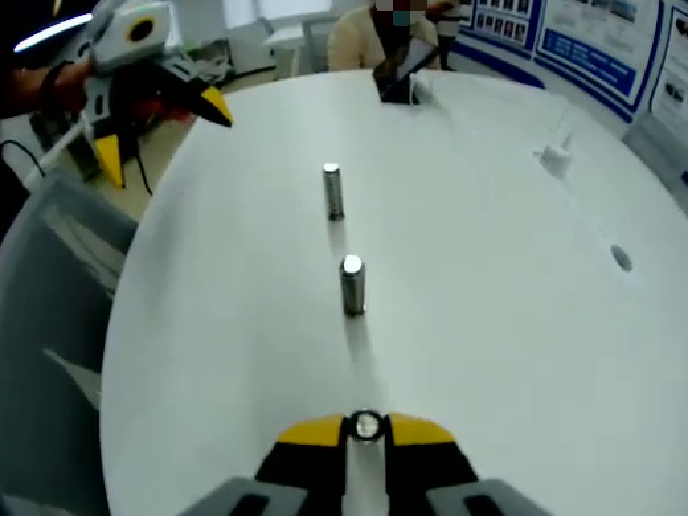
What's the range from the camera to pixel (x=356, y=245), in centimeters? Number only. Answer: 24.4
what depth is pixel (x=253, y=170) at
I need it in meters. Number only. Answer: 0.334
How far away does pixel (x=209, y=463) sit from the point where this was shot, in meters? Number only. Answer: 0.137
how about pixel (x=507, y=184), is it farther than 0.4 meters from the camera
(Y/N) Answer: N
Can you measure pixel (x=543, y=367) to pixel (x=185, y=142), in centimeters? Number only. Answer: 61.4
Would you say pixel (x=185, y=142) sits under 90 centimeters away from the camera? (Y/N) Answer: Y
